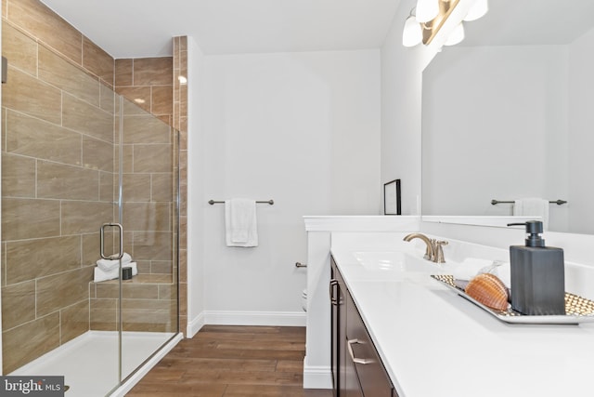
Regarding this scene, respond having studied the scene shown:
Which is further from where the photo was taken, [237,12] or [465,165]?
[237,12]

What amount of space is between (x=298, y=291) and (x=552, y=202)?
7.60 ft

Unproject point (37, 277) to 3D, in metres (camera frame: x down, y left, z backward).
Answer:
(0.38, 1.26, -1.62)

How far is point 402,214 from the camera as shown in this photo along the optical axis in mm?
2297

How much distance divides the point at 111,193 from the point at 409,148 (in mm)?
1899

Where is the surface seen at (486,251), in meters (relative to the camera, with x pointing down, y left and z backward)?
(0.19, -0.66, -1.16)

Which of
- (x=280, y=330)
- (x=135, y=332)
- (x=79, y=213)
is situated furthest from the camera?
(x=280, y=330)

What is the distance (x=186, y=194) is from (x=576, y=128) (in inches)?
95.2

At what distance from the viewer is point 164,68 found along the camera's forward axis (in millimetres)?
3029

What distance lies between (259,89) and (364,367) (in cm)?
266

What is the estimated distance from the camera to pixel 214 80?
3.00 metres

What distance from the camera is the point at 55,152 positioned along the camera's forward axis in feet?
5.39

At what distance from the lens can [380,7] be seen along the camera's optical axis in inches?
92.0

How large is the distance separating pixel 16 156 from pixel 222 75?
6.16 ft

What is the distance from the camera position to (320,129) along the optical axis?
2.94 metres

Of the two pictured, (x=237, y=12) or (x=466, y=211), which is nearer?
(x=466, y=211)

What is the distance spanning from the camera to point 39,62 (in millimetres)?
1600

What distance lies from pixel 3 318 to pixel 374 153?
261cm

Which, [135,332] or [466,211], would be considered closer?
[466,211]

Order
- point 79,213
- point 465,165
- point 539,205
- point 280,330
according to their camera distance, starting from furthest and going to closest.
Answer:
point 280,330
point 79,213
point 465,165
point 539,205

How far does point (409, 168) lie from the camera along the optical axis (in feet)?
7.00

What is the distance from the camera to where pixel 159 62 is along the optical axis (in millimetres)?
3035

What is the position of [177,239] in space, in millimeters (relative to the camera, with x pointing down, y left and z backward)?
(325, 950, -2648)
